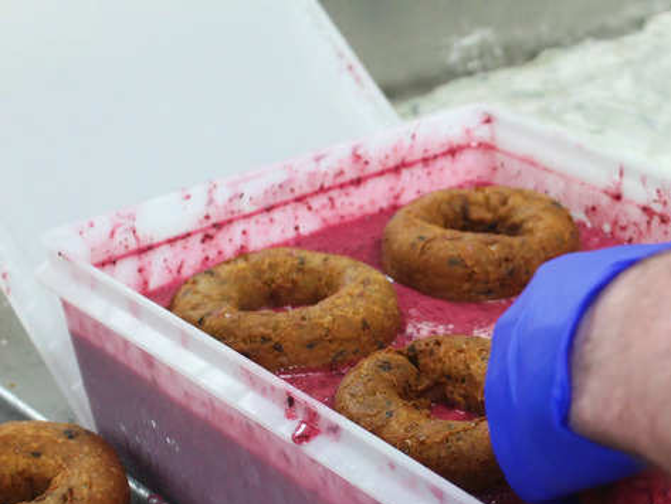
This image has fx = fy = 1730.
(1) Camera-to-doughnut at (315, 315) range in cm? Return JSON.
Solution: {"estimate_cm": 70.2}
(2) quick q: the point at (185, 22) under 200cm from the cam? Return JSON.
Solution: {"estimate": true}
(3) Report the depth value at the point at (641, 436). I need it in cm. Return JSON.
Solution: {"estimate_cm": 44.6}
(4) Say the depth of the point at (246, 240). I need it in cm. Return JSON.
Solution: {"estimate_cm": 78.7}
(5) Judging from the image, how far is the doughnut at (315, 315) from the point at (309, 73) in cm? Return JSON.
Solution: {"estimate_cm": 21.9}
